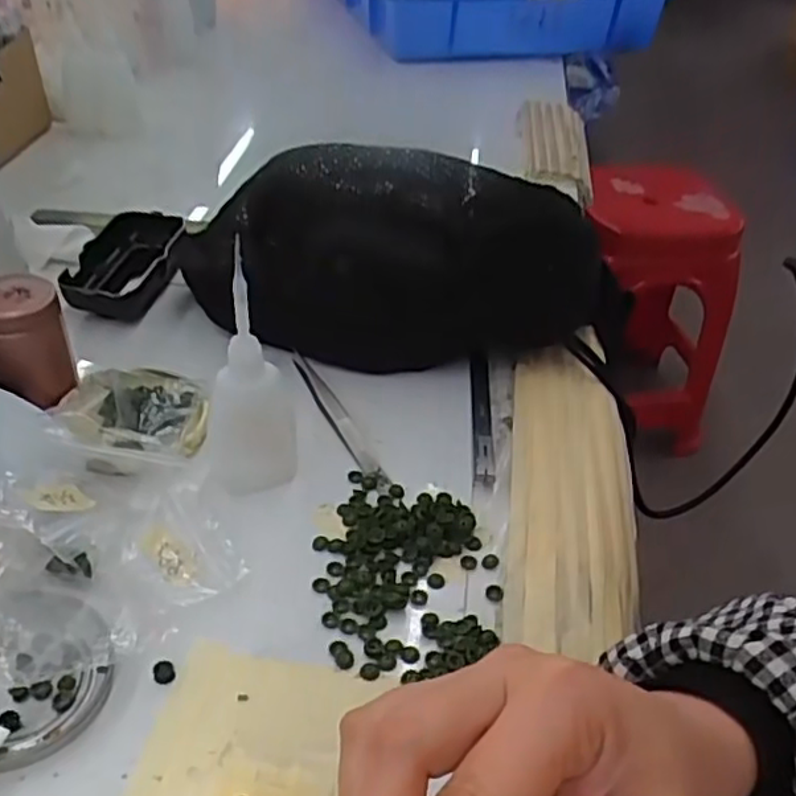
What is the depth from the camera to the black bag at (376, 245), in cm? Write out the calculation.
Edge pixels: (180, 270), (612, 270)
Actual size parallel to the image plane ≈ 26.2 cm
Size in pixels = 612 − 180 = 432 px
Focal length ≈ 780 px
Distance from the camera = focal length × actual size ÷ size in pixels = 780 × 26.2 ÷ 432 = 47.3 cm
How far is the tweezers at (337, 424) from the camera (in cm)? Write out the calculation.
Edge pixels: (298, 353), (384, 483)
Actual size parallel to the image plane ≈ 8.9 cm
Size in pixels = √((384 − 298)² + (483 − 353)²) = 156 px
Distance from the camera = focal length × actual size ÷ size in pixels = 780 × 8.9 ÷ 156 = 44.5 cm
